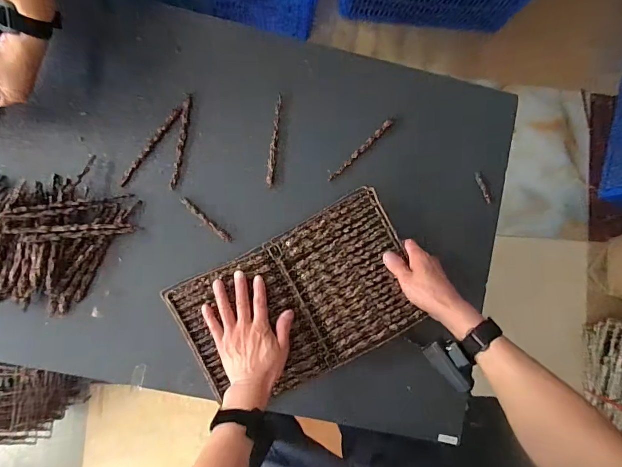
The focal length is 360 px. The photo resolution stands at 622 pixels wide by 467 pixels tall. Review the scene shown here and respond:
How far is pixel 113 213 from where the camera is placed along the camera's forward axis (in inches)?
22.13

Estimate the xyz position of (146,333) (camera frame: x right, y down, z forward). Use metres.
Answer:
(-0.257, 0.156, 0.569)

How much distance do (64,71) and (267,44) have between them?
318 millimetres

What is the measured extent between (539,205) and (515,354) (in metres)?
1.32

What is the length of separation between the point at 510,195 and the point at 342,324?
1.35 m

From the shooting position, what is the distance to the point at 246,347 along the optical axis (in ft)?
1.70

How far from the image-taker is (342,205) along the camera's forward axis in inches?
22.35

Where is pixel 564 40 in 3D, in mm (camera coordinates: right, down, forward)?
(1053, -801, 1516)

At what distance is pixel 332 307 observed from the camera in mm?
562

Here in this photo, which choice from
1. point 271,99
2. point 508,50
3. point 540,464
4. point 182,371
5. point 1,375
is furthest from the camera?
point 508,50

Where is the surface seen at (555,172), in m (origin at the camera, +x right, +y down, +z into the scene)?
(0.968, -0.242, 1.444)

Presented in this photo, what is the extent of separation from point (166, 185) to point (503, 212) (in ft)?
5.00

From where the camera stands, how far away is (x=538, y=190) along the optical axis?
1491 millimetres

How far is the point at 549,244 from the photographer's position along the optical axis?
59.07 inches

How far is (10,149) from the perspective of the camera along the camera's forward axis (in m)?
0.56

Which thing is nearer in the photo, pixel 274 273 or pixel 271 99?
pixel 274 273

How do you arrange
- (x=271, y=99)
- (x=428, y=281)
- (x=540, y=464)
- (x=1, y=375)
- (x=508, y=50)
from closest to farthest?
(x=540, y=464), (x=428, y=281), (x=271, y=99), (x=1, y=375), (x=508, y=50)

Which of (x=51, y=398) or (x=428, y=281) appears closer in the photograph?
(x=428, y=281)

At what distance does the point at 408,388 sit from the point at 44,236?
2.072 feet

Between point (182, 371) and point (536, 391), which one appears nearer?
point (536, 391)

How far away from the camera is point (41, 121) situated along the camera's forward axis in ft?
1.83

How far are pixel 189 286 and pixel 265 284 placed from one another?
0.12 meters

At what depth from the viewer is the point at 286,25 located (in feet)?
3.98
